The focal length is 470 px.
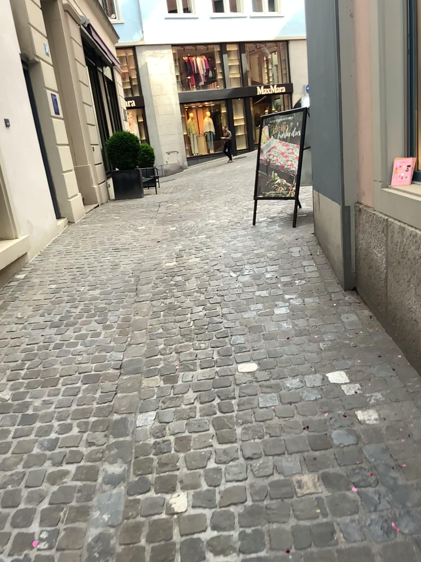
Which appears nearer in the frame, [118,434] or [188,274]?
[118,434]

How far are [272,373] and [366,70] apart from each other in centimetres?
180

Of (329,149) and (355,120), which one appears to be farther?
(329,149)

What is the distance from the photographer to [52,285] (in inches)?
161

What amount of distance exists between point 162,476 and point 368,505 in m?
0.81

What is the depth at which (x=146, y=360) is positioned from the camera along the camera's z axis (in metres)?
2.79

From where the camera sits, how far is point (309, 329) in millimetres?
2871

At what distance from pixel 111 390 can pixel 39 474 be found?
61 cm

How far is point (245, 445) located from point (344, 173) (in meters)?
1.95

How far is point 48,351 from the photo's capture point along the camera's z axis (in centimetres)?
300

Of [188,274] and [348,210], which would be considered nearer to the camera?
[348,210]

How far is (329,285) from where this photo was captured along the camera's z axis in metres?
3.40

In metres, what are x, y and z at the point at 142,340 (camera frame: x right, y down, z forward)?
(-0.43, 0.42, 3.02)

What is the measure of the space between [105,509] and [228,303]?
71.0 inches

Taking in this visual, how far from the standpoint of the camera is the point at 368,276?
2863 mm

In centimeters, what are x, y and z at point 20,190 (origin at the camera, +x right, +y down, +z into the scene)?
(-193, -85, 473)

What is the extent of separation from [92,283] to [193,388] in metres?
1.91

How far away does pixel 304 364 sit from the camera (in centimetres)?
253

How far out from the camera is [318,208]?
12.9 feet

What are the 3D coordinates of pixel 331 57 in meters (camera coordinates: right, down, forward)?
(0.81, -1.44, 3.09)

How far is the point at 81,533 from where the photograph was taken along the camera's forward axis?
1.71m

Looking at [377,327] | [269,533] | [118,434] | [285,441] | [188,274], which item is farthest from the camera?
[188,274]

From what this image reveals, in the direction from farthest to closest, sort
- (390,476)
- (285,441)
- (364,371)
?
(364,371) > (285,441) > (390,476)
